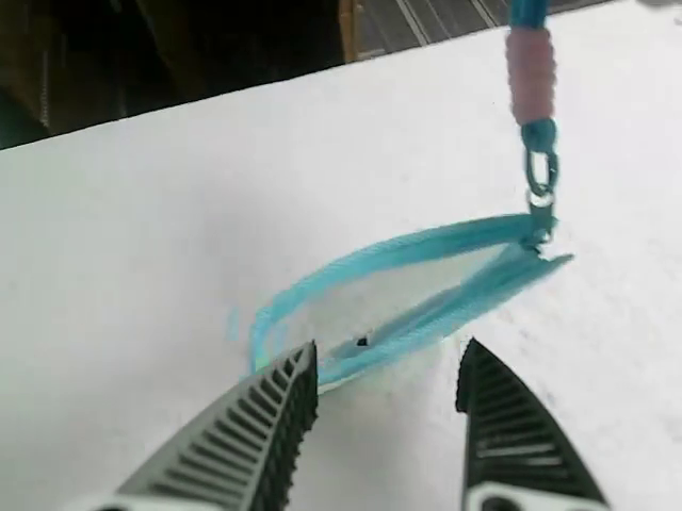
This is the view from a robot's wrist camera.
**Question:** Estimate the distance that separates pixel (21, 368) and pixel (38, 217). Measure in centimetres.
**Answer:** 12.7

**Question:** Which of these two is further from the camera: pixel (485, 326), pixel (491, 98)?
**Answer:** pixel (491, 98)

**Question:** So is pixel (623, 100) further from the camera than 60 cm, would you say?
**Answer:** No.

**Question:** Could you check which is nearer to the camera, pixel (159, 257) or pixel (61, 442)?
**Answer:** pixel (61, 442)

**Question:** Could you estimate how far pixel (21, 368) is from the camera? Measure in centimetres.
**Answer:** 35.4

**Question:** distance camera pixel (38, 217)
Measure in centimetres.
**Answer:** 40.4

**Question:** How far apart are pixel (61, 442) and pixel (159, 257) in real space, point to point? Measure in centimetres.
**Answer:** 14.5

